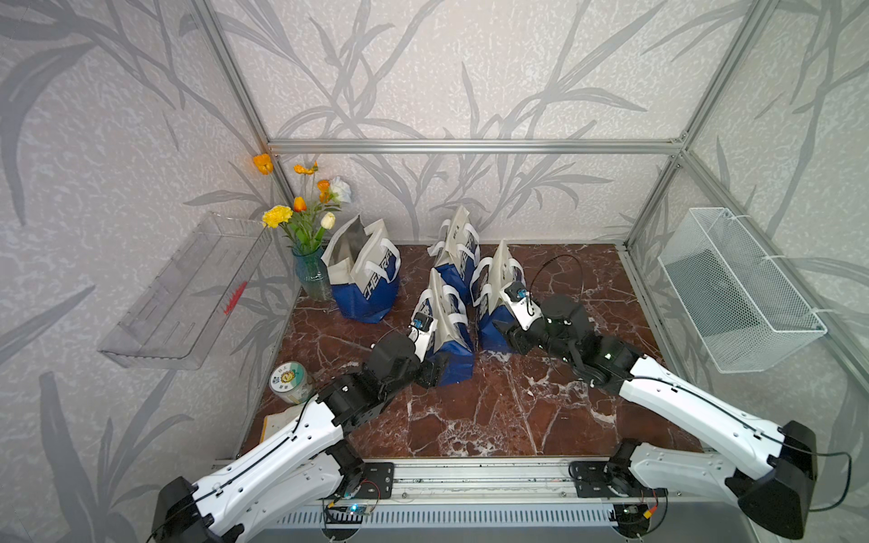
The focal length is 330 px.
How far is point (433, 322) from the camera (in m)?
0.671
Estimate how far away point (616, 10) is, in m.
0.741
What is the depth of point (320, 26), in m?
0.756
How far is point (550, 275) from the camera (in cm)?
113.9
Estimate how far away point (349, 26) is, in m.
0.760
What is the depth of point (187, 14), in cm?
69.5
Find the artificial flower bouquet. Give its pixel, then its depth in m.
(304, 224), 0.932 m
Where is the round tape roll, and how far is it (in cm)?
(290, 381), 81.5 cm
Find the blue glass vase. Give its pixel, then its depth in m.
(312, 271), 0.989 m
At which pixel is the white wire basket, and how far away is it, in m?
(759, 326), 0.609 m
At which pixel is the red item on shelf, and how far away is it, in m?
(234, 299), 0.684 m
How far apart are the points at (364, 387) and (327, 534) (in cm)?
38.7
